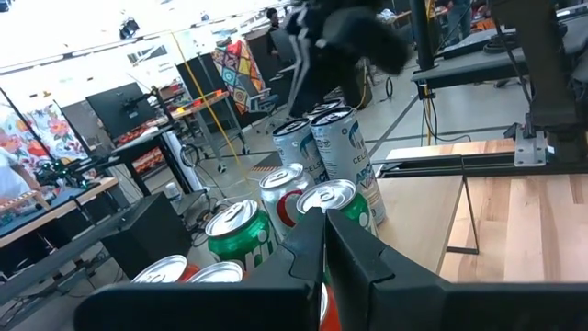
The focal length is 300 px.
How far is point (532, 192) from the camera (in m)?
0.543
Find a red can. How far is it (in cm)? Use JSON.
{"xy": [170, 270], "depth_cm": 24.4}
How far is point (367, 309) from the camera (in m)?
0.061
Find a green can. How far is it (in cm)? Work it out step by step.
Location: (240, 229)
Opposite edges: (214, 257), (268, 218)
Size in the image = √((268 − 214)² + (257 − 218)²) = 67 px
Physical size ≈ 6.2 cm
Depth = focal length × physical size / size in the image = 300 × 6.2 / 67 = 27.8 cm
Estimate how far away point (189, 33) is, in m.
5.021
